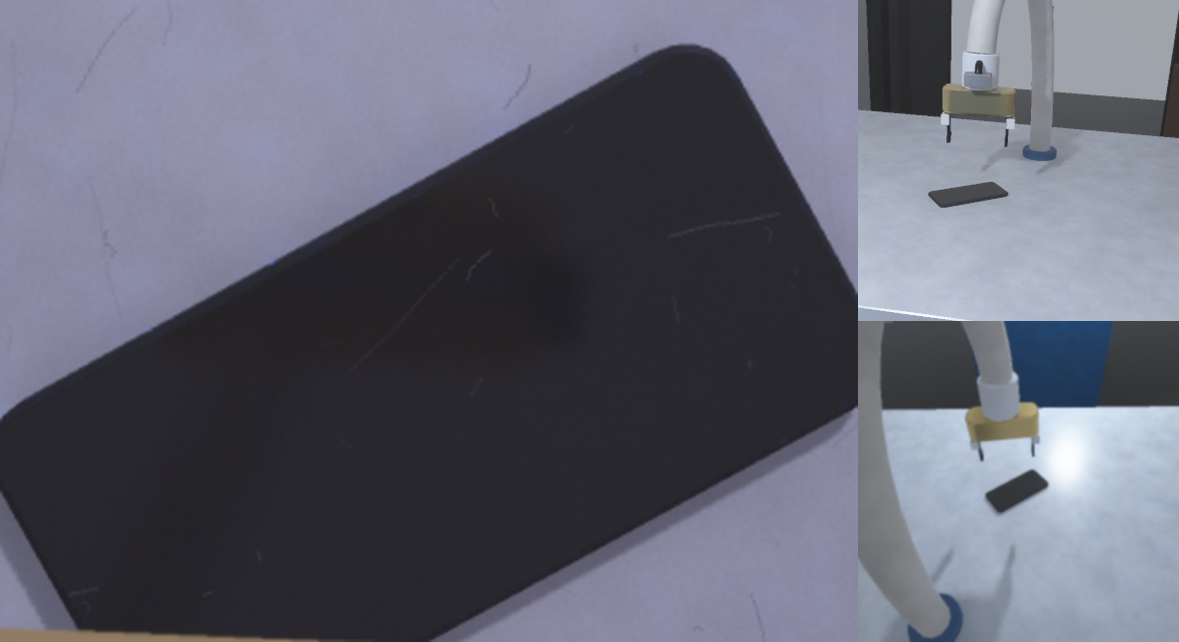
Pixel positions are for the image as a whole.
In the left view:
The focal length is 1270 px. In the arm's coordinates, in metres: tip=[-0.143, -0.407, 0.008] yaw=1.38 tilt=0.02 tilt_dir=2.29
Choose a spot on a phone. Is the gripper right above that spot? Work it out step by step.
Phone: pixel (452, 383)
Going straight down, the gripper lands at: (353, 390)
Error right in the image ≈ 0.018 m
Error up in the image ≈ 0.002 m
Image right, in the arm's axes = (cos(yaw), sin(yaw)) = (cos(1.38), sin(1.38)) = (0.190, 0.982)
Image up, in the arm's axes = (-sin(yaw), cos(yaw)) = (-0.982, 0.190)
Move = error right × image right + error up × image up = 0.018 × (0.190, 0.982) + 0.002 × (-0.982, 0.190) = (0.001, 0.018) m
Goal = tip + move = (-0.143, -0.407) + (0.001, 0.018) = (-0.142, -0.389) m
Distance to move = √(0.001² + 0.018²) = 0.018 m
Lined up (within 0.02 m)? 0.018 < 0.02, so yes
